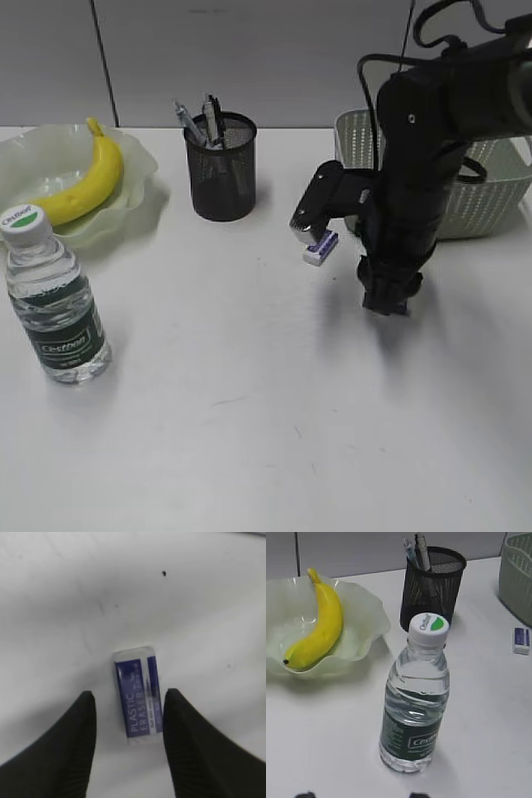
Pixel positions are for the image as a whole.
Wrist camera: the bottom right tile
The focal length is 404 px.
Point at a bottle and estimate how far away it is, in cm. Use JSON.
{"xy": [415, 707], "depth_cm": 36.3}
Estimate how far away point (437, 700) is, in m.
0.36
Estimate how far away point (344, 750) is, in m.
0.45
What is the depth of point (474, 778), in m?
0.43
